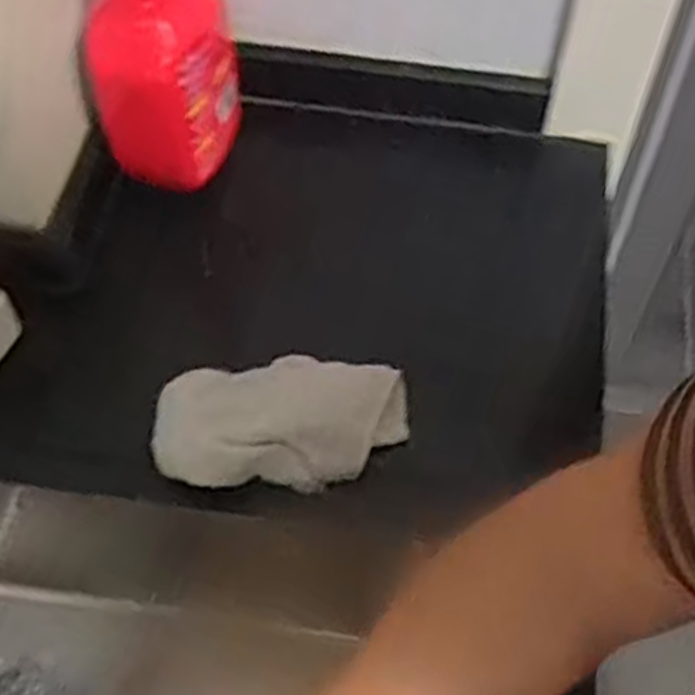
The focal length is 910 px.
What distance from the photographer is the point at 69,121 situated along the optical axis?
0.65m

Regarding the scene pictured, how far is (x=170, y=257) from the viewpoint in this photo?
0.78 metres

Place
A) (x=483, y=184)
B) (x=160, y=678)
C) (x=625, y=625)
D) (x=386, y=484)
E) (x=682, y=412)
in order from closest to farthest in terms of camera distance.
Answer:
(x=682, y=412) → (x=625, y=625) → (x=386, y=484) → (x=160, y=678) → (x=483, y=184)

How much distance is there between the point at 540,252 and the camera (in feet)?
2.55

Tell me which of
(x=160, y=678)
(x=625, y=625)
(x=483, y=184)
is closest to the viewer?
(x=625, y=625)

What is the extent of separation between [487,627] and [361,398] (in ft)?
0.80

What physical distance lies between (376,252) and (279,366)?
22.5 centimetres

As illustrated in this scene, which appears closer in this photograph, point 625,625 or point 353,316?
point 625,625

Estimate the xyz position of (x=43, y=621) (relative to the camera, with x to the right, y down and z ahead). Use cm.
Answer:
(-23.4, 21.2, 68.9)

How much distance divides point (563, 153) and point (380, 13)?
176mm

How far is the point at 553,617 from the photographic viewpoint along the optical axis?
36.3cm

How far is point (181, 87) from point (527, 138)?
27.2 centimetres

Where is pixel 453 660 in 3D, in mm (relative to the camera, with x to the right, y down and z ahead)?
(45, 132, 369)

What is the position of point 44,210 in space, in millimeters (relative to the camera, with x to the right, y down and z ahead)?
(-205, -91, 646)

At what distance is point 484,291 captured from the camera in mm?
781

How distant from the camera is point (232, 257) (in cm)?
79.3

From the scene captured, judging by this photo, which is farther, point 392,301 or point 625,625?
point 392,301

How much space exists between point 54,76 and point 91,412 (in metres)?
0.22

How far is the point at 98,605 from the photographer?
68.8 centimetres

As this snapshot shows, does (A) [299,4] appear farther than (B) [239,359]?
No

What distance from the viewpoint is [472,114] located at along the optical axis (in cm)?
73.2

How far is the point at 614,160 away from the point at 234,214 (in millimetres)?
311

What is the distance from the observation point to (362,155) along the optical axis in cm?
76.1
